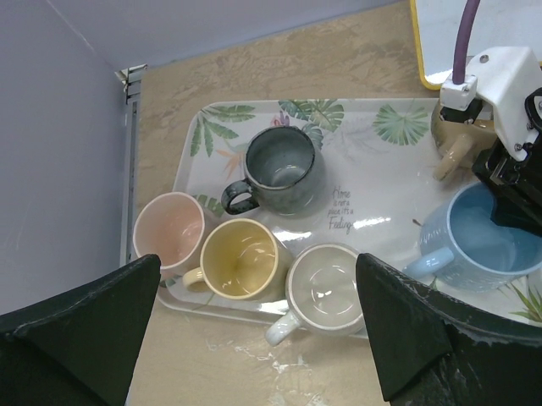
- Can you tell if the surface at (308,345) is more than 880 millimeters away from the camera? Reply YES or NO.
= NO
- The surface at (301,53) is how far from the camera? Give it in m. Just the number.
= 0.528
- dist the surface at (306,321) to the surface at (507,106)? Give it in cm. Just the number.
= 23.1
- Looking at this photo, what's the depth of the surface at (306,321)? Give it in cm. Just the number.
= 29.9
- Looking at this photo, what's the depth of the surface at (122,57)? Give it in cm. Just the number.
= 58.9
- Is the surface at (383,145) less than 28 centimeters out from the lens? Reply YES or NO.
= NO
